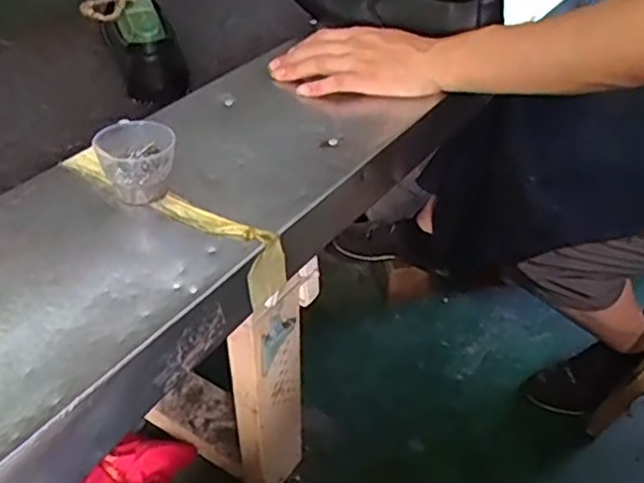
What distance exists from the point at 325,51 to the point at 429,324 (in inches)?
30.73

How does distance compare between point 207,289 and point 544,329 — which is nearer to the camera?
point 207,289

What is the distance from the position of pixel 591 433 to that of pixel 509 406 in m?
0.145

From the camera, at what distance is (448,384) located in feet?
4.180

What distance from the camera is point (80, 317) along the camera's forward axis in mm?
451

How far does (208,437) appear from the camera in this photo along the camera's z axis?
41.94 inches

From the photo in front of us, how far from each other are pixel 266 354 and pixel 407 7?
1.511 feet

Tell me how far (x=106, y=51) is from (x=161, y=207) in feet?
1.413

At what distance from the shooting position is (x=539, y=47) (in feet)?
2.062

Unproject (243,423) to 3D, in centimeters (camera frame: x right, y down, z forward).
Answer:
(-10.9, 25.5, 92.5)

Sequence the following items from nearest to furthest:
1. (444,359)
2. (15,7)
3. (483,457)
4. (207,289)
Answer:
(207,289) < (15,7) < (483,457) < (444,359)

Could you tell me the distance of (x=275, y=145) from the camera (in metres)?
0.640

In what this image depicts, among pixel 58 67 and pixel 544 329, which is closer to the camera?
pixel 58 67

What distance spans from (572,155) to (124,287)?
70.5cm

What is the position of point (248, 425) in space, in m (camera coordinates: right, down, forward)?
(-0.103, 0.258, 0.925)

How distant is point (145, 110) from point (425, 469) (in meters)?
0.766

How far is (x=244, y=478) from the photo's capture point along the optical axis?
1046mm

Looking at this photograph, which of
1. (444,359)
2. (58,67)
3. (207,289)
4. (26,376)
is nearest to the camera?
(26,376)

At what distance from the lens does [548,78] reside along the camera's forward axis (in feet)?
2.104

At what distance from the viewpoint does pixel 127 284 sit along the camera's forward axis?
476 mm

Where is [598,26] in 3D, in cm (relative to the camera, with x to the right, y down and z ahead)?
(24.8, -19.3, 59.3)

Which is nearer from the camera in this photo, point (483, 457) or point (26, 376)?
point (26, 376)

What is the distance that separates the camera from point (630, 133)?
885mm
